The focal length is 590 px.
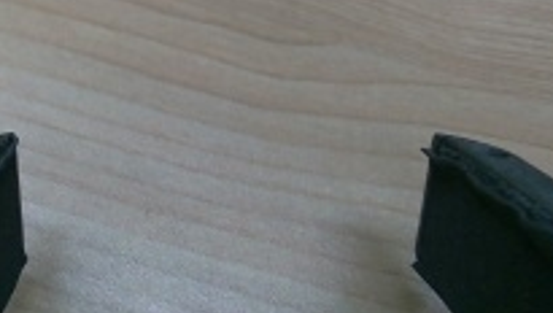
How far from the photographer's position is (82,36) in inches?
5.11

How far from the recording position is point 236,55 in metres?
0.14

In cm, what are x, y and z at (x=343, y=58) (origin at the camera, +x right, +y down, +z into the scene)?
(1.5, -2.3, 14.0)

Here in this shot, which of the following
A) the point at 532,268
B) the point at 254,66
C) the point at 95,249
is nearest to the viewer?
the point at 532,268

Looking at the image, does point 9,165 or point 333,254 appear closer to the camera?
point 9,165

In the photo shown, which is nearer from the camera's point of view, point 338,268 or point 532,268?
point 532,268

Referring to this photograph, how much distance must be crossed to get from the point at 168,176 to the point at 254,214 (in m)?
0.02

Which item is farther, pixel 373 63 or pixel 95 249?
pixel 373 63

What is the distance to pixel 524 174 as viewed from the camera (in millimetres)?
83

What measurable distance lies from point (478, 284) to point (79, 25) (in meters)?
0.10

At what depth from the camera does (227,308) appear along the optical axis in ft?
0.36

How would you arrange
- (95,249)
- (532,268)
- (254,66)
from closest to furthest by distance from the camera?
(532,268), (95,249), (254,66)

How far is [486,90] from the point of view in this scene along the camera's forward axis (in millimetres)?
143

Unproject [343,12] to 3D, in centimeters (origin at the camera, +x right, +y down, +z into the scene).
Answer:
(1.6, -3.5, 14.6)

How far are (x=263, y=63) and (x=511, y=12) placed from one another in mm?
65

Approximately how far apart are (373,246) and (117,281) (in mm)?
50

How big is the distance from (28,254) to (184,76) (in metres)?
0.05

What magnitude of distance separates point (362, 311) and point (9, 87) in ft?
0.28

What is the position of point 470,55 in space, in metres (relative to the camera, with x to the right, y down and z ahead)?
(0.045, -0.024, 0.147)

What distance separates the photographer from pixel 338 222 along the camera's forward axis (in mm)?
122

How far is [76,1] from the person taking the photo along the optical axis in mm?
134

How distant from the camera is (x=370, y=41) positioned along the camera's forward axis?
143mm

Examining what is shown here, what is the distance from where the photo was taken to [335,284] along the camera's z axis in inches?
4.57
